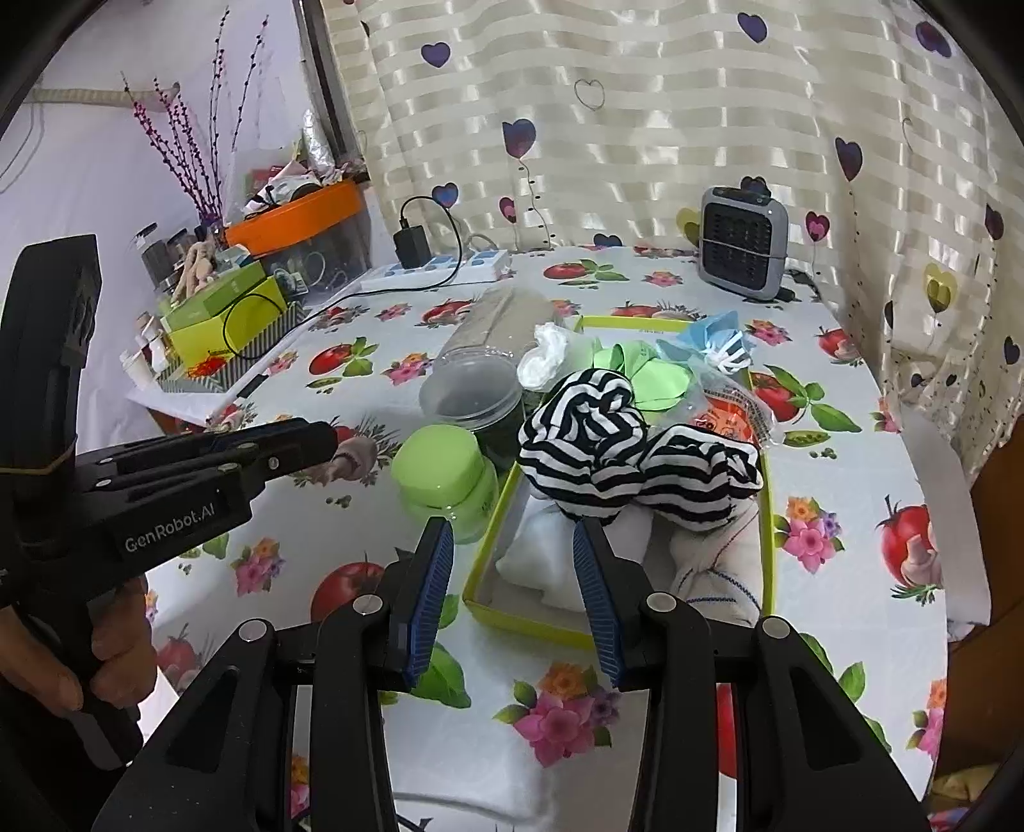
the green jar at pixel [442, 475] measured width ... 6.5 cm.
nearest to cam (the green jar at pixel [442, 475]|the white cloth at pixel [720, 582]) ... The white cloth.
